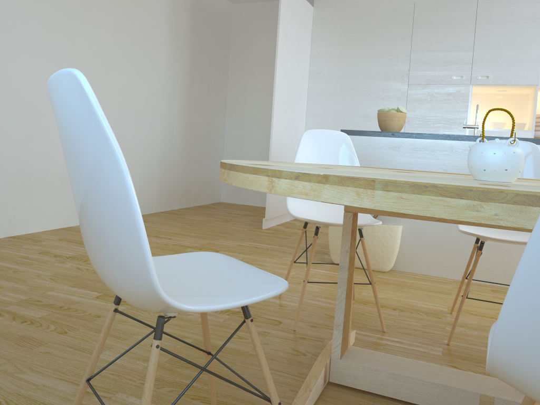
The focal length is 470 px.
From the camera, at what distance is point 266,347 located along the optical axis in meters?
1.88

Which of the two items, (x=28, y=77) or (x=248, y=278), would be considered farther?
(x=28, y=77)

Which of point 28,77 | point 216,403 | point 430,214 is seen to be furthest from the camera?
point 28,77

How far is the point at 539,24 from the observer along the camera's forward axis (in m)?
4.33

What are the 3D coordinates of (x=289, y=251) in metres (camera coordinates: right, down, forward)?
(0.15, 0.38, 3.63)

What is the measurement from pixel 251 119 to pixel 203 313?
5.14m

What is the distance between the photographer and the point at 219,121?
6.20 meters

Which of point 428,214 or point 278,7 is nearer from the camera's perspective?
point 428,214

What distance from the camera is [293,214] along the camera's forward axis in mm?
2236

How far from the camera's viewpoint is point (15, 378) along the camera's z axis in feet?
4.98

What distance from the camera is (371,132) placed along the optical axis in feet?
10.7

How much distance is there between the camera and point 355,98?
506 cm

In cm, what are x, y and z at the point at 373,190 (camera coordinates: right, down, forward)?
(23, -3, 103)

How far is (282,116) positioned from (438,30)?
183 cm

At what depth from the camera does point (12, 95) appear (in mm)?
3363

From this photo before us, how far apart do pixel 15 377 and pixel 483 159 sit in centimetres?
157

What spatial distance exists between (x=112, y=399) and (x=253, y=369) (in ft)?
1.57

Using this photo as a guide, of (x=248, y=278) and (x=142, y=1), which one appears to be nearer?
(x=248, y=278)

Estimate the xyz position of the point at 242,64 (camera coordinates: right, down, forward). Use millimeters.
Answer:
(-367, -1857, 6197)

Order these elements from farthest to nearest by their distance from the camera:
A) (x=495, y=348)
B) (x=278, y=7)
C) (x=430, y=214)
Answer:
(x=278, y=7) > (x=430, y=214) > (x=495, y=348)

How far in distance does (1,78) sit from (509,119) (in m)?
4.82

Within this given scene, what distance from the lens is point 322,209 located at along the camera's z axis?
7.94ft

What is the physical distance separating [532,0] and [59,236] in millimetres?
4702
